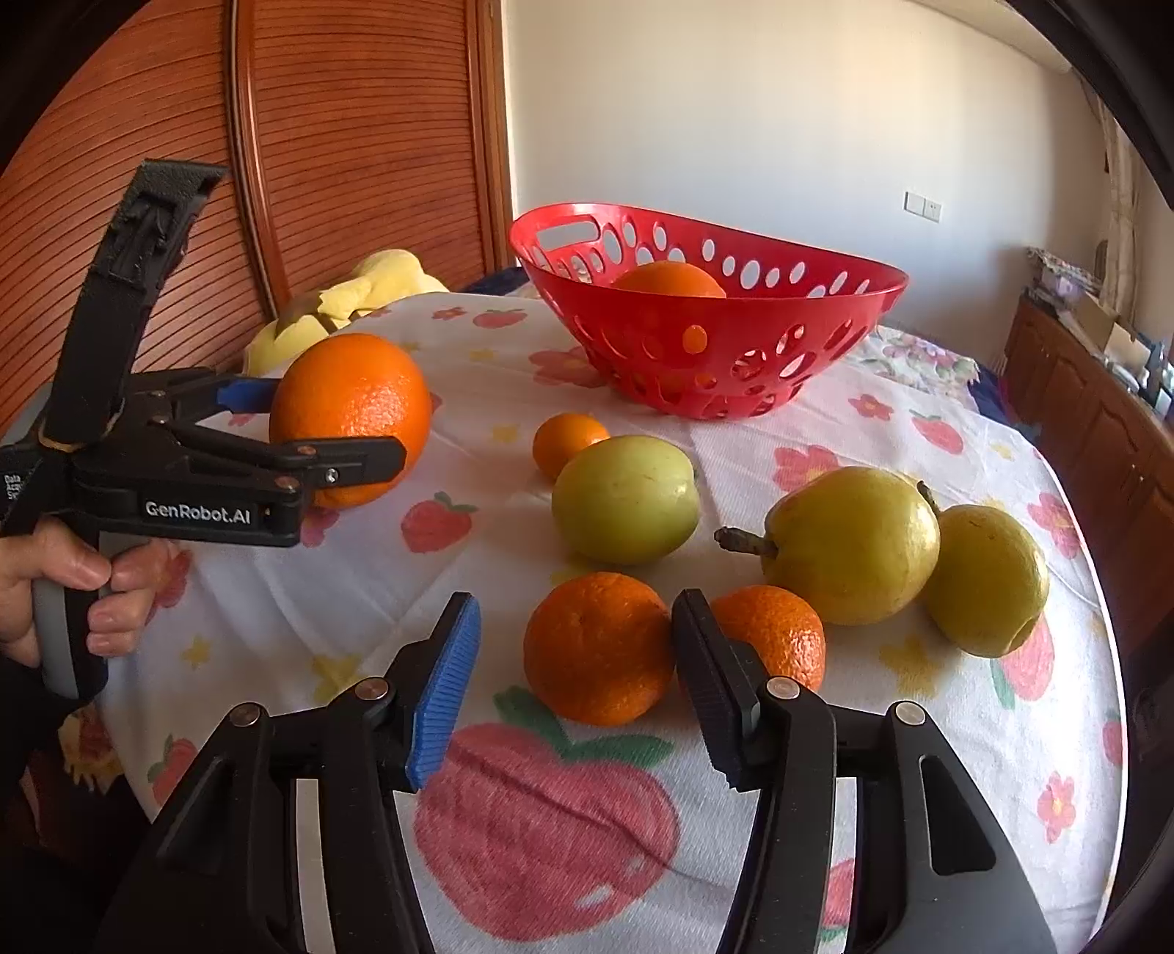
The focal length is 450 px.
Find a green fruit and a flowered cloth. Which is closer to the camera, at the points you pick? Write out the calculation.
Green fruit: at (625, 505), depth ≈ 15.2 cm
Flowered cloth: at (552, 836), depth ≈ 10.2 cm
Compare the depths: 10.2 < 15.2
Answer: flowered cloth
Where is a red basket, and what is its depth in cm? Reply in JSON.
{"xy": [735, 356], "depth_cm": 18.8}
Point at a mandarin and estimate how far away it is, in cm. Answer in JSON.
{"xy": [352, 385], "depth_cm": 16.9}
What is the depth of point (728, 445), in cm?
23.8
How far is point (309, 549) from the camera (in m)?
0.186
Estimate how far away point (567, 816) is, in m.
0.107
